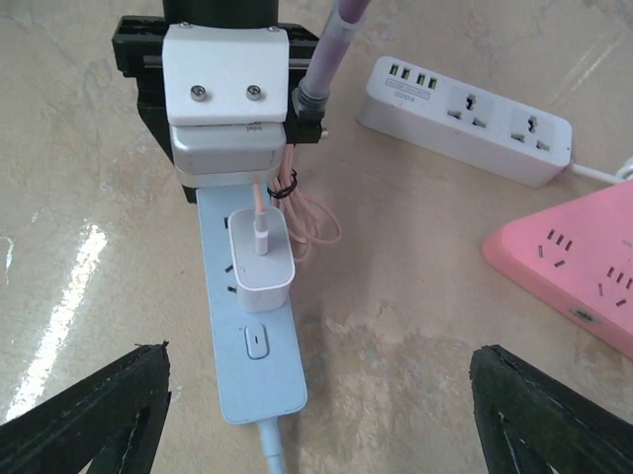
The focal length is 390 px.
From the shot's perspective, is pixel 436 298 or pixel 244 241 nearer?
pixel 244 241

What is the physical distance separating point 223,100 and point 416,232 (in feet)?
0.582

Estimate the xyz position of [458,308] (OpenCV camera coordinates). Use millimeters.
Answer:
(93, 49, 255)

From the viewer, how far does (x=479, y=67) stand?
0.354m

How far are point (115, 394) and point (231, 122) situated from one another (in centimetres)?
9.9

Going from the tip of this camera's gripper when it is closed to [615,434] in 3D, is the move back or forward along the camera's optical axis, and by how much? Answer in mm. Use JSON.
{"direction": "back", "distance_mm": 38}

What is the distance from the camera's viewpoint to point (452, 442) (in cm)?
22.0

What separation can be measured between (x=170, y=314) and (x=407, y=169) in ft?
0.644

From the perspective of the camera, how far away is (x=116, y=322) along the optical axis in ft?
0.739

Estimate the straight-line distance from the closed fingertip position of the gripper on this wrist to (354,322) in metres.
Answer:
0.150

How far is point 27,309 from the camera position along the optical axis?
0.729 feet

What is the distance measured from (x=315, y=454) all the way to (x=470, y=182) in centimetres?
21.9

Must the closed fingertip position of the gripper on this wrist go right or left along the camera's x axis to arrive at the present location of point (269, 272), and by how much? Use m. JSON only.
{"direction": "left", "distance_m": 0.022}

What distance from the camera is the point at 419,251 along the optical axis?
0.881ft

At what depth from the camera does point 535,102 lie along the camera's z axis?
344mm

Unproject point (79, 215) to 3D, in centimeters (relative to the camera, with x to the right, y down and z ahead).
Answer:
(-15.4, -1.2, 24.9)

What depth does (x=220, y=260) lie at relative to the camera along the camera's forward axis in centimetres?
22.0

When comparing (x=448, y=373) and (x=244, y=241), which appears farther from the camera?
(x=448, y=373)

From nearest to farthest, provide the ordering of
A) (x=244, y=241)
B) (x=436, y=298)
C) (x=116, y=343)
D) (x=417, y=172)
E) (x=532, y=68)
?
(x=244, y=241) < (x=116, y=343) < (x=436, y=298) < (x=417, y=172) < (x=532, y=68)

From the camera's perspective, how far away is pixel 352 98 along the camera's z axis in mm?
319

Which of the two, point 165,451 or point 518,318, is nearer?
point 165,451

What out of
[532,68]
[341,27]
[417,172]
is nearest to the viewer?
[341,27]

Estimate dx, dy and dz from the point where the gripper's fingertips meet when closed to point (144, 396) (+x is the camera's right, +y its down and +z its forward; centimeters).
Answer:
(-3.7, 0.1, -1.4)

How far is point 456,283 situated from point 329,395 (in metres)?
0.112

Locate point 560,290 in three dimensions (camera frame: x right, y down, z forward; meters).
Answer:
(0.152, 0.035, 0.239)

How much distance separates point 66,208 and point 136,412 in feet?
0.721

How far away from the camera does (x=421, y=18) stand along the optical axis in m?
0.373
